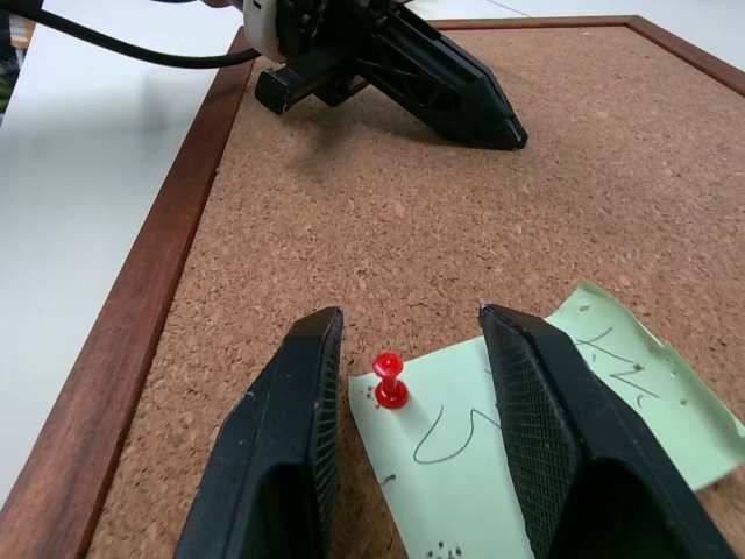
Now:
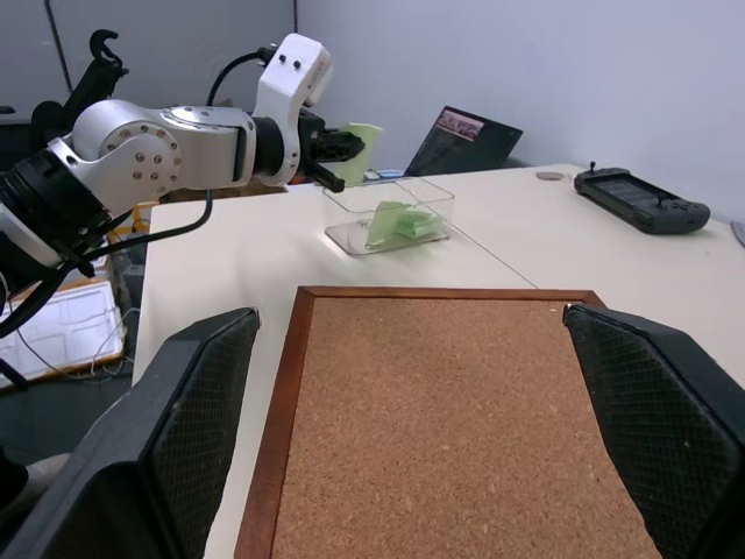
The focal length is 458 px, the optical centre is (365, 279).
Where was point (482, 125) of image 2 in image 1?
out of view
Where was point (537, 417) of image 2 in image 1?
[579, 123]
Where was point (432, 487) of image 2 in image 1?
[435, 192]
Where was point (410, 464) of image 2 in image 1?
[400, 171]
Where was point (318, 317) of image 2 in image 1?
hidden
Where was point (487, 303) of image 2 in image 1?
[496, 32]
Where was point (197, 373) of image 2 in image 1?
on the gripper
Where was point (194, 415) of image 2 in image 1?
on the gripper
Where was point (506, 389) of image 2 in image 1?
[533, 100]
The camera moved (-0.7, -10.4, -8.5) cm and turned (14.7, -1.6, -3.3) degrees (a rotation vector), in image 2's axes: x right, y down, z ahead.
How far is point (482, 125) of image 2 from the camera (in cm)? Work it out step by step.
In image 1: out of view, so can't triangulate
Depth by eye ≈ 112.4 cm
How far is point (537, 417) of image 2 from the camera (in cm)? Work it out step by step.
In image 1: (579, 123)
Lens distortion: small
With the camera's turn undone = (579, 123) rotated by (-14.7, 1.6, 3.3) degrees = (589, 257)
Parallax in y = 257 − 417 = -160 px
Pixels from centre = 257 − 279 = -22 px
Depth = (focal length × move down − pixels from centre × move ahead) / parallax = (458 × (-10.4) − (-22) × (-8.5)) / (-160) = (-4763.2 − 187) / (-160) = -4950.2 / (-160) = 30.9 cm
